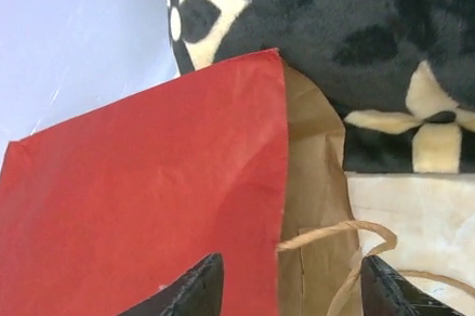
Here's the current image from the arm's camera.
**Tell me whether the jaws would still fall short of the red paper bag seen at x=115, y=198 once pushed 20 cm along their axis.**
No.

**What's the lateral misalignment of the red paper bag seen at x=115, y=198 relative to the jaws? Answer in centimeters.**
Left 11.3 cm.

